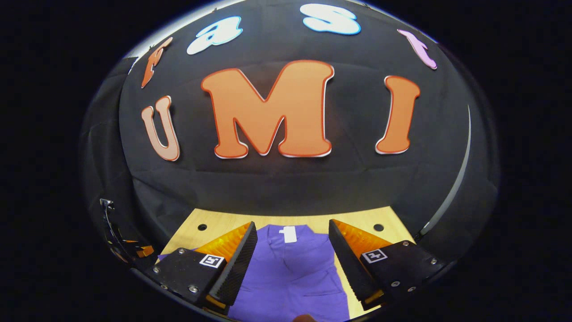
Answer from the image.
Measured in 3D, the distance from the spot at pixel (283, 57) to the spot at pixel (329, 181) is 472 mm.
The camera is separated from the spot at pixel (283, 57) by 270 mm.
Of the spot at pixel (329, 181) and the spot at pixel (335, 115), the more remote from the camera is the spot at pixel (329, 181).
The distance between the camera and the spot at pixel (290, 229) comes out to 571 mm.
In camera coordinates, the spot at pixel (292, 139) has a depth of 390 mm.
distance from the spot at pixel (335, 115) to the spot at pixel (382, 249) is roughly 360 mm
